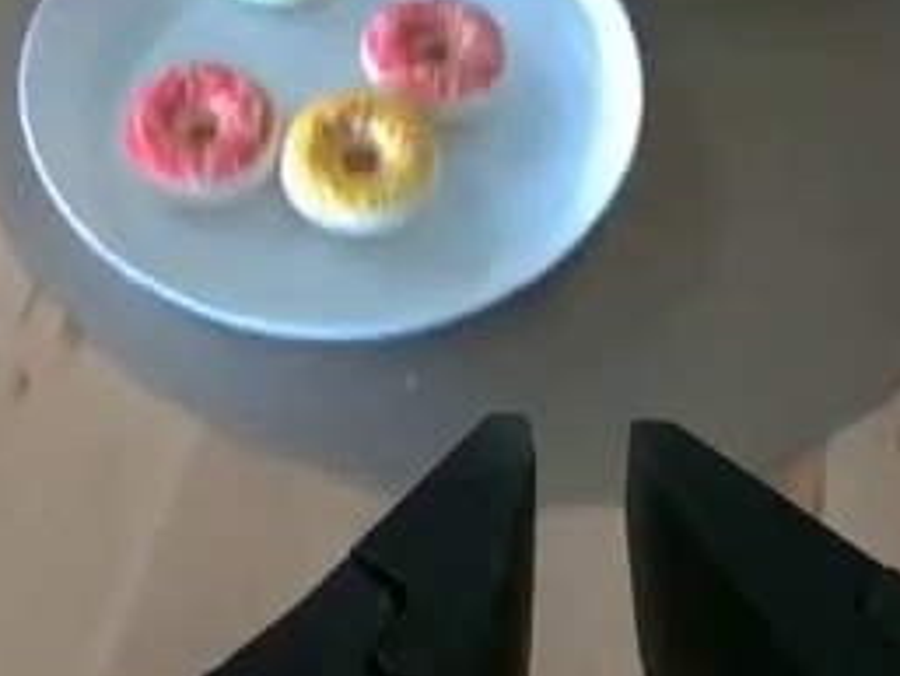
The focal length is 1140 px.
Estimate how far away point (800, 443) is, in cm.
35.1
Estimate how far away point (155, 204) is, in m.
0.361
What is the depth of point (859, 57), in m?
0.432
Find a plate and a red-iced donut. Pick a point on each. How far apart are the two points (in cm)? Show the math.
Plate: at (285, 281), depth ≈ 35.4 cm
Red-iced donut: at (197, 117), depth ≈ 36.2 cm
Gap across the image ≈ 6.0 cm
Depth gap = 36.2 − 35.4 = 0.8 cm
Straight-line distance = √(gap across the image² + depth gap²) = √(6.0² + 0.8²) = 6.1 cm
